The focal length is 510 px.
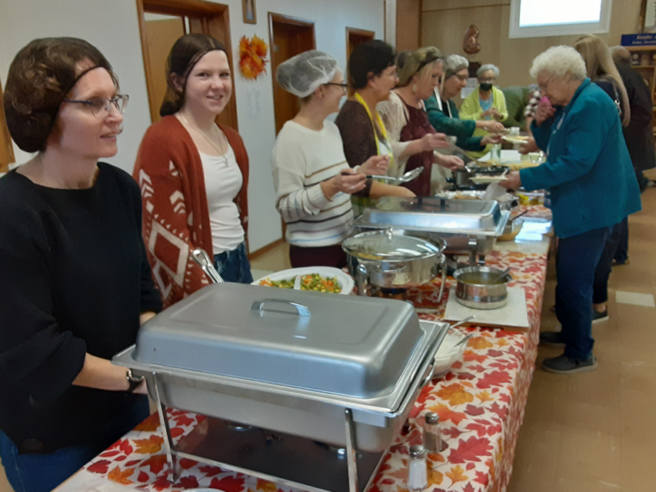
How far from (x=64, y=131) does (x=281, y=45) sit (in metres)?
3.54

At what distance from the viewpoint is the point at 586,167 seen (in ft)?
5.81

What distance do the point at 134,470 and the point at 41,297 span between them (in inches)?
11.7

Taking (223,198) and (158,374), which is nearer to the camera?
(158,374)

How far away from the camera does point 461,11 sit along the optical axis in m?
6.00

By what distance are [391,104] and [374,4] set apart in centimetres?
366

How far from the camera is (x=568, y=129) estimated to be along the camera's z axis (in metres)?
1.79

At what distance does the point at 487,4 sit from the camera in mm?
5871

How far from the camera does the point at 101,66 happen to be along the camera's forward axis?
775 millimetres

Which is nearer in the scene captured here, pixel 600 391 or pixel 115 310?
pixel 115 310

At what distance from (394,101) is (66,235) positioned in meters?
1.60

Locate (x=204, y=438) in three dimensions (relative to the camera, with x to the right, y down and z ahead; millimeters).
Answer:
(-186, 291, 773)

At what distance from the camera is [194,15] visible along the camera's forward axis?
119 inches

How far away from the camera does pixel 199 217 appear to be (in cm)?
119

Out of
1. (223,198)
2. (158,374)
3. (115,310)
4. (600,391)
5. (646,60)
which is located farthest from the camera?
(646,60)

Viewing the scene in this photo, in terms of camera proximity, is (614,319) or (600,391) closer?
(600,391)

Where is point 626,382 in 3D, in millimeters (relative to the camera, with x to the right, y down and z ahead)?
(1199, 548, 2048)

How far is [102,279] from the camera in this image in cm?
82

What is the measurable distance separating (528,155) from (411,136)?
60.3 inches

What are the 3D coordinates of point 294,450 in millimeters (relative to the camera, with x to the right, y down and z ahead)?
(-49, 295, 734)

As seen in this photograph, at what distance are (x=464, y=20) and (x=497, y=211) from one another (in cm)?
527

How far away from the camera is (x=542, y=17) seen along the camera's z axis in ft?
18.6

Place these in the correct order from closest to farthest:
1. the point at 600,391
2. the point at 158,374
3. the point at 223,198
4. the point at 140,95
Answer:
the point at 158,374 < the point at 223,198 < the point at 600,391 < the point at 140,95
